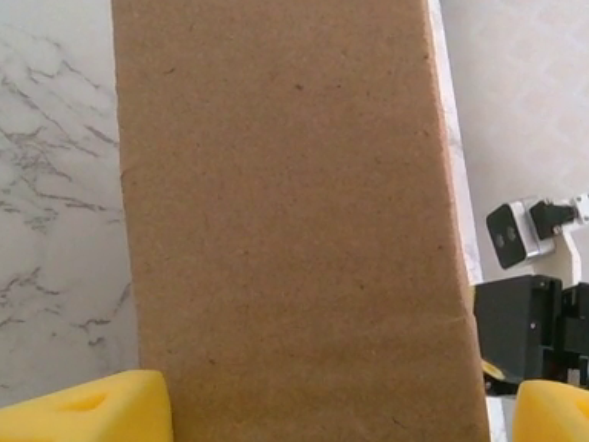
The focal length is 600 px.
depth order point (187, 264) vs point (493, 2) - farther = point (493, 2)
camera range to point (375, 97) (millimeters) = 91
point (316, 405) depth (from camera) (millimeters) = 89
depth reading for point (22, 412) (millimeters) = 80
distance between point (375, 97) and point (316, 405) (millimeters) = 47
